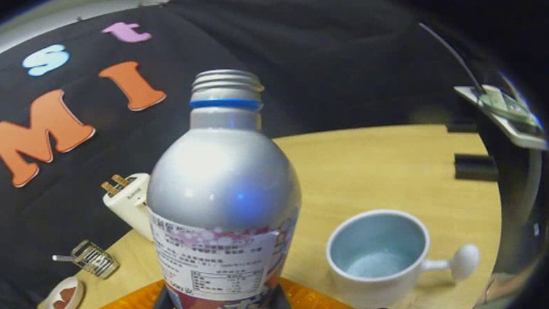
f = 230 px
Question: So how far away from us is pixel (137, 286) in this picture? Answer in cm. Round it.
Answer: Maybe 26 centimetres.

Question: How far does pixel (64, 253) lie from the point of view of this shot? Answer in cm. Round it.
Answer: 39 centimetres, roughly.

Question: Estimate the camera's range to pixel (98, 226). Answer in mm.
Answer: Approximately 473 millimetres.

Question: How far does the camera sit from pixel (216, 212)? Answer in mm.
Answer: Roughly 70 millimetres.

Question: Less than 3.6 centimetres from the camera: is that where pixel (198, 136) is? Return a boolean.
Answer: false

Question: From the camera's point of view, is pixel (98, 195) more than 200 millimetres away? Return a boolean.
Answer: true

